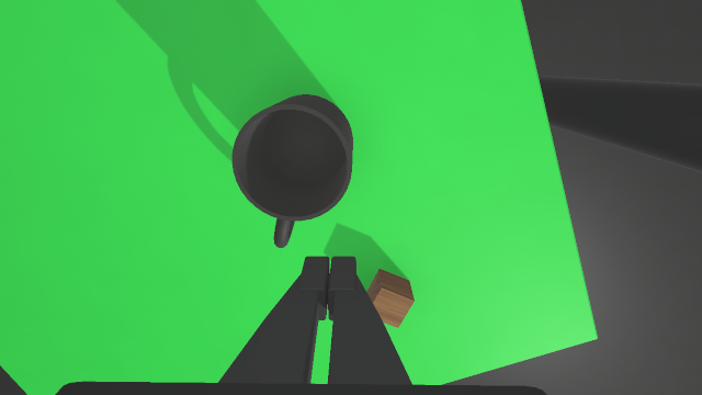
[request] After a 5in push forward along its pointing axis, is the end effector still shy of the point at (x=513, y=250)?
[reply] Yes
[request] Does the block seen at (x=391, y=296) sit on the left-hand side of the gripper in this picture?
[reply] No
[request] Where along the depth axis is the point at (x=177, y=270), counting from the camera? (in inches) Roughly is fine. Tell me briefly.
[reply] Maybe 14in.
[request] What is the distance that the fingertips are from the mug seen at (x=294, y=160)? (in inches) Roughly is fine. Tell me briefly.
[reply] approx 7in
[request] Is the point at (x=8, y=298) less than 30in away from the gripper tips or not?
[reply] Yes
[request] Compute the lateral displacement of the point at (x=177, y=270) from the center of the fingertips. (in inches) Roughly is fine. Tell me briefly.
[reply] 6in left.
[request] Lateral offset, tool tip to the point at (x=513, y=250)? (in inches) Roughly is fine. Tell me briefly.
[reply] Should be 6in right.
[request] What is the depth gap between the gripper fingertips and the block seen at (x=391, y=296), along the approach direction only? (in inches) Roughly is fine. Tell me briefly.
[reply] The block seen at (x=391, y=296) is 6in ahead.
